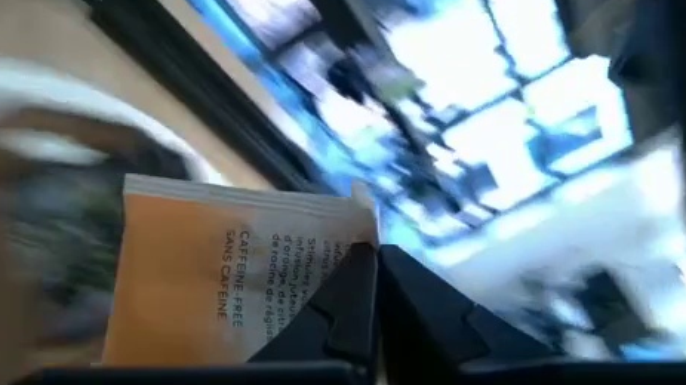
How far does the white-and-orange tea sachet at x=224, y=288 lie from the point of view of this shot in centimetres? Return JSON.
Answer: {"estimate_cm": 10.7}
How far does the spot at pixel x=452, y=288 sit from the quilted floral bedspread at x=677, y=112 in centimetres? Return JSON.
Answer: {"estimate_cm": null}
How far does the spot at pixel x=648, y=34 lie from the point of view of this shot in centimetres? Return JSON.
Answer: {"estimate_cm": 9.6}
